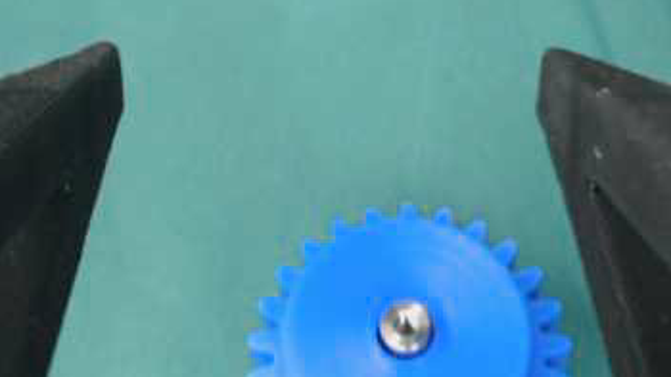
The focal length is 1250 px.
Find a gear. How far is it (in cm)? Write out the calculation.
Location: (405, 330)
Edge pixels: (265, 324), (555, 324)
Size in the image = 555 - 265 = 290 px
Real size ~ 7.1 cm
Depth = focal length * real size / size in the image = 1250 * 7.1 / 290 = 30.6 cm
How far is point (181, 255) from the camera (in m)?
0.357
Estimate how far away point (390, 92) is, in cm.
37.9
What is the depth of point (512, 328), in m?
0.292
